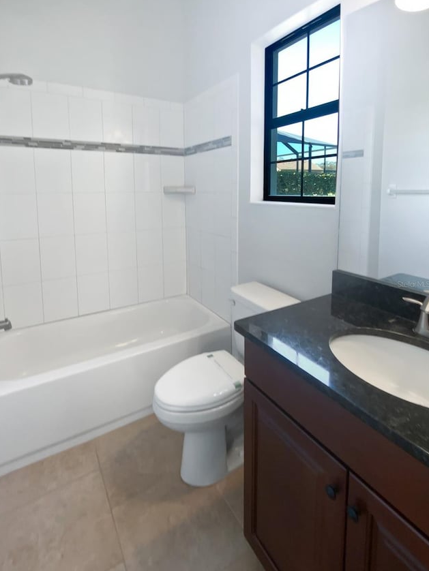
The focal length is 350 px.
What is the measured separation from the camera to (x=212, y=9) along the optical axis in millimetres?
2127

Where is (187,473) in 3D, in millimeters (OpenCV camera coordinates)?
(-126, 885, 1641)

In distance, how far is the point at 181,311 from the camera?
2.81 metres

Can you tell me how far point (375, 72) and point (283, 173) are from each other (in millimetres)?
728

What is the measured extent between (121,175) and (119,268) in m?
0.67

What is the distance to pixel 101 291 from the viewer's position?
101 inches

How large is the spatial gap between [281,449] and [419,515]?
1.33 feet

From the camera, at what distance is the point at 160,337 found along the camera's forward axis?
277cm

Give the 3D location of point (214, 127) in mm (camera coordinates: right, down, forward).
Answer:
(0, -1033, 2259)

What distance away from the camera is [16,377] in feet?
7.28

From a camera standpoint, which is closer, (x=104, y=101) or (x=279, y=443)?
(x=279, y=443)

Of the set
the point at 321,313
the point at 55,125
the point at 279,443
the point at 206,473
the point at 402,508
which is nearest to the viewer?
the point at 402,508

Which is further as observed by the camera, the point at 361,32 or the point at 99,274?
the point at 99,274

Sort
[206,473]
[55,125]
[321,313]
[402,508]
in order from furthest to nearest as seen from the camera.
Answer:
[55,125], [206,473], [321,313], [402,508]

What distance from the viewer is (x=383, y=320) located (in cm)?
114

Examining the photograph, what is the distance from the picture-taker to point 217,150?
2246 millimetres

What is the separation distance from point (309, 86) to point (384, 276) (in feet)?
3.51

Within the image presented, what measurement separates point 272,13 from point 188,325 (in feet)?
6.66

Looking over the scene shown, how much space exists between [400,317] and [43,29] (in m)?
2.50

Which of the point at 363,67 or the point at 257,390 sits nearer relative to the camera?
the point at 257,390

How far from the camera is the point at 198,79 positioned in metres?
2.39

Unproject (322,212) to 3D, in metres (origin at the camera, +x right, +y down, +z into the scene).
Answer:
(0.49, -0.33, 1.57)

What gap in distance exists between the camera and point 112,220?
251cm
